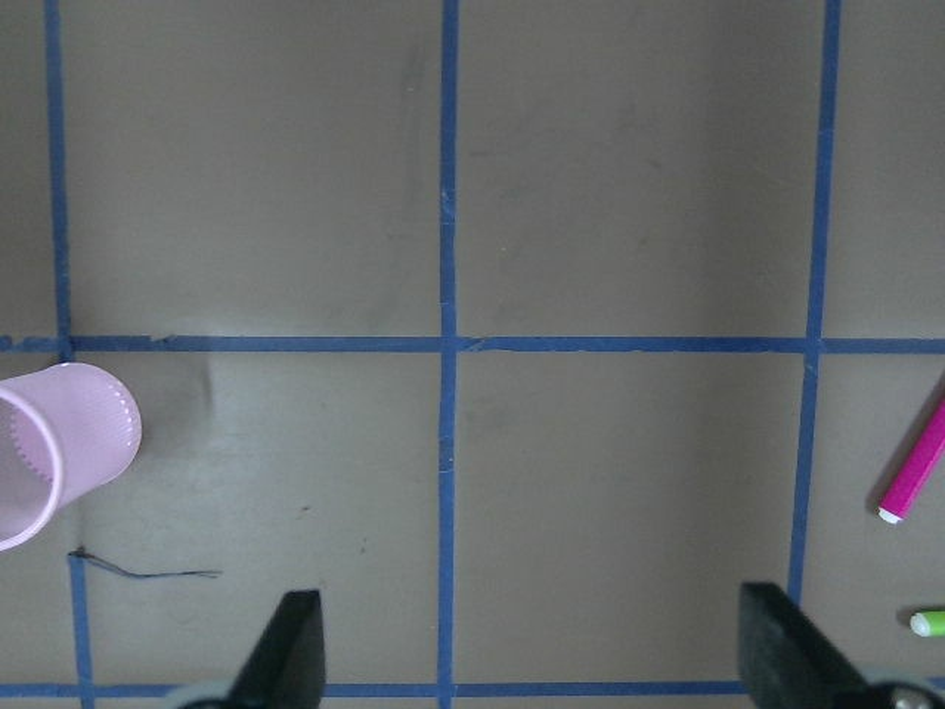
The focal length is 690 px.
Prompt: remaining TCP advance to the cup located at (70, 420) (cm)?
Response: 21.4 centimetres

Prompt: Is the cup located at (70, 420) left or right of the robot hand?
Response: Left

